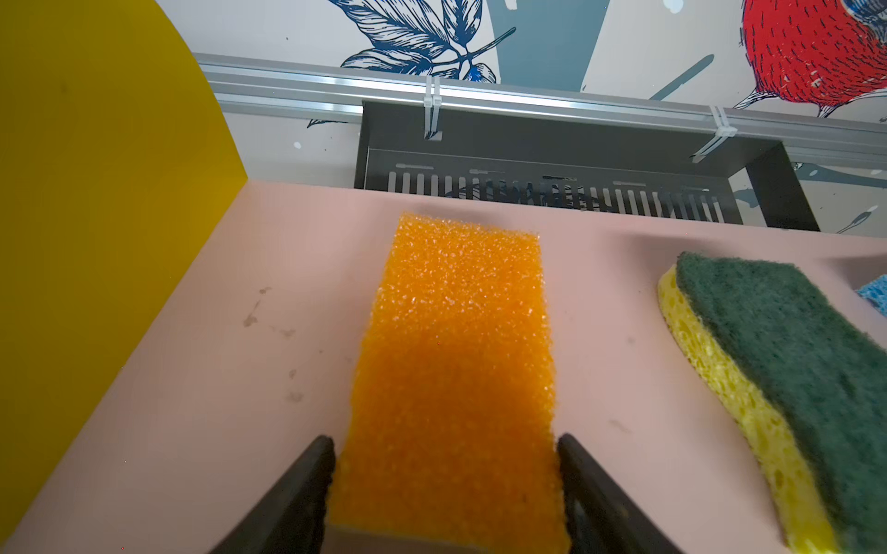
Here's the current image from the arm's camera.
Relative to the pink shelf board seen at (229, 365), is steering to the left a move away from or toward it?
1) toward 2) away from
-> 1
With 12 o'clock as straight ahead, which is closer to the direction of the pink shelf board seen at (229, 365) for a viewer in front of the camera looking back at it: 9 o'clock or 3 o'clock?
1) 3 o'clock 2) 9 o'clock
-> 1
